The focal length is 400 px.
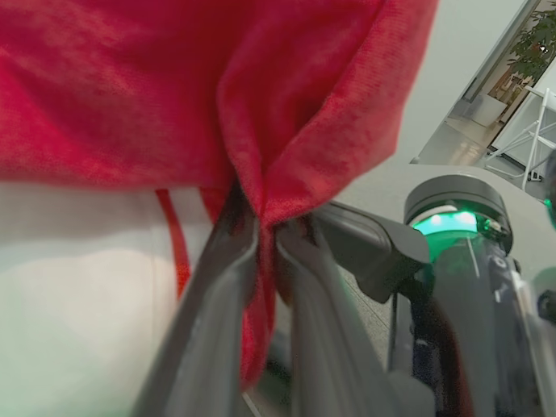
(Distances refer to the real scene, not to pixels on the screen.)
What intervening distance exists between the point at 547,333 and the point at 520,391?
18mm

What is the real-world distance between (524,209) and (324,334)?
0.960 meters

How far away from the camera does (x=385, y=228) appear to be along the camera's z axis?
133mm

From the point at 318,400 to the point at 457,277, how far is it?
8.2 centimetres

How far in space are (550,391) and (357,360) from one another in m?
0.069

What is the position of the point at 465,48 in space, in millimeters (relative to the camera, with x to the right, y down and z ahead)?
(593, -505, 1222)

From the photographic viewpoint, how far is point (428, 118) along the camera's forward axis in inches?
54.02

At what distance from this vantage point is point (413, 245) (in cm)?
13.2

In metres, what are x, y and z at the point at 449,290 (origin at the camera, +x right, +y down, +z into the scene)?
(0.051, 0.024, 0.123)

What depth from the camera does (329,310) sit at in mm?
70

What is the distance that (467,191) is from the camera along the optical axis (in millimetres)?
159

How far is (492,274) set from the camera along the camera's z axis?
12.2 cm

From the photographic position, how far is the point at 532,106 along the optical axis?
11.612 ft

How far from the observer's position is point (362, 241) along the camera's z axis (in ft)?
0.426

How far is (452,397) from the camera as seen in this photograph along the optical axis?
0.346ft

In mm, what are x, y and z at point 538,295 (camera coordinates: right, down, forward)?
(72, 24, 114)
